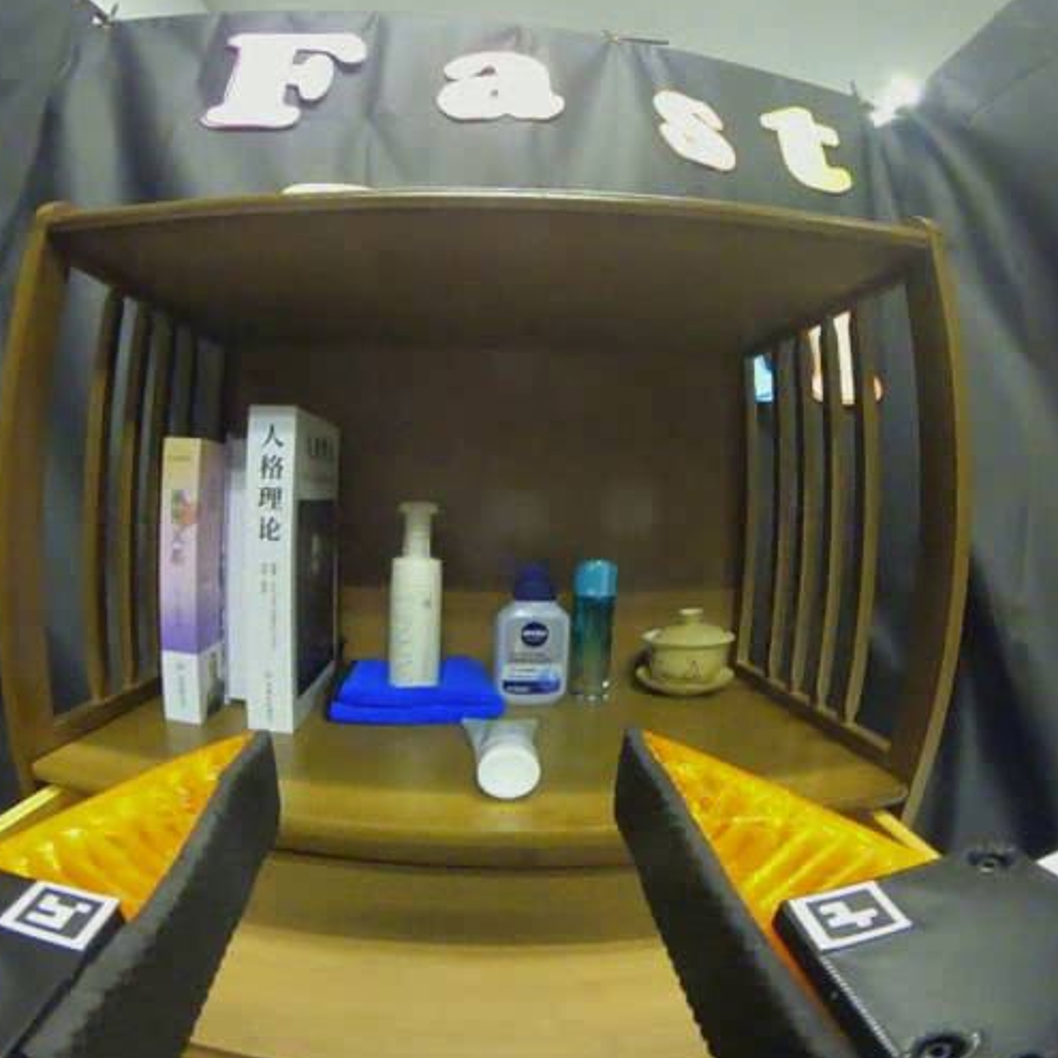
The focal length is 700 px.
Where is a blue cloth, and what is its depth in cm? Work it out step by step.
Pixel: (460, 697)
Edge pixels: (336, 693), (494, 689)
Size in the image = sqrt((494 - 336)^2 + (693 - 689)^2) = 158 px
True size ≈ 12.3 cm
Depth = focal length * true size / size in the image = 700 * 12.3 / 158 = 54.5 cm
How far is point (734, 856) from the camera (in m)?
0.089
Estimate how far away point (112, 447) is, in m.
0.488
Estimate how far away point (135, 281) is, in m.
0.459
